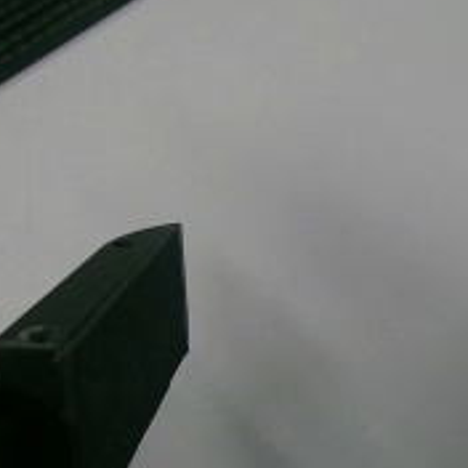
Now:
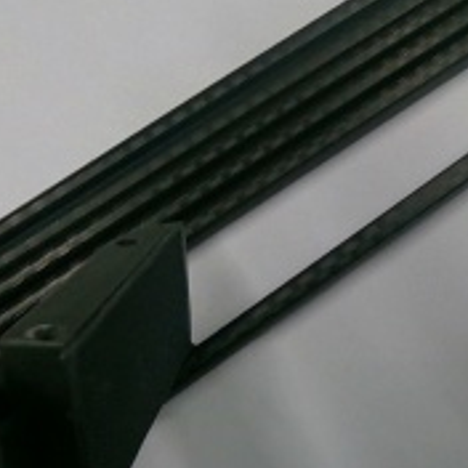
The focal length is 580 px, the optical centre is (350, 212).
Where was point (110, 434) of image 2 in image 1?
on the gripper
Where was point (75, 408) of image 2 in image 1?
on the gripper
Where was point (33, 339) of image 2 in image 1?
on the gripper
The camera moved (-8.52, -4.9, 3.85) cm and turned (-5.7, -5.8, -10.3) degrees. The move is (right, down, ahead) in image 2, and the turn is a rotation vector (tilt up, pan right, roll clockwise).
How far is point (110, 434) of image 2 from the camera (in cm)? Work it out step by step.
Match in image 1: it moves with the camera, so can't triangulate
Depth: about 6.6 cm
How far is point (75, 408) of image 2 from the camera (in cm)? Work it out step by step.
Match in image 1: it moves with the camera, so can't triangulate
Depth: about 6.0 cm
